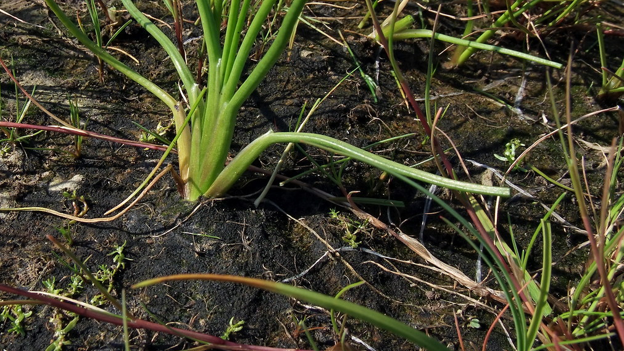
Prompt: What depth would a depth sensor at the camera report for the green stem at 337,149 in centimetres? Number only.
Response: 18.3

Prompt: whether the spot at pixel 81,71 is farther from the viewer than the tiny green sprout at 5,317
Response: yep

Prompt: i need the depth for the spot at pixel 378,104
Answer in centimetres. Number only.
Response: 25.5

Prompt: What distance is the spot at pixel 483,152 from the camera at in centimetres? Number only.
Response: 24.7

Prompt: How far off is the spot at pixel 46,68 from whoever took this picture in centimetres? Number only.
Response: 25.1

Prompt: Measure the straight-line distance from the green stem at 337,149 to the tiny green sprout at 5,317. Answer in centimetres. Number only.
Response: 10.0

